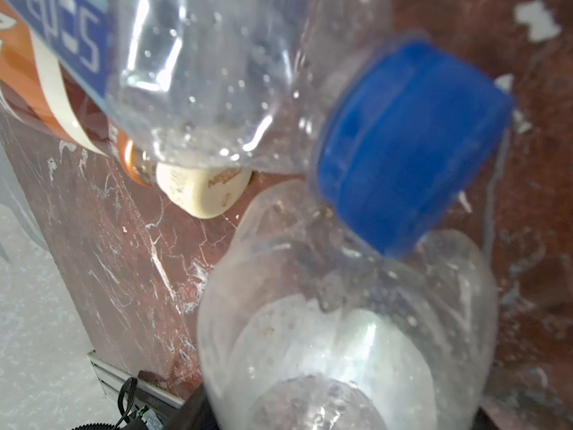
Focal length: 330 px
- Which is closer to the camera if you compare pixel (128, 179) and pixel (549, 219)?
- Pixel (549, 219)
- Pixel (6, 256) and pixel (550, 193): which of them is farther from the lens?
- Pixel (6, 256)
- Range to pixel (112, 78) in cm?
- 6.7 cm
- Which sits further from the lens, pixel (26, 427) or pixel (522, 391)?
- Pixel (26, 427)
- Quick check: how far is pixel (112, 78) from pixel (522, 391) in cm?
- 12.1 cm
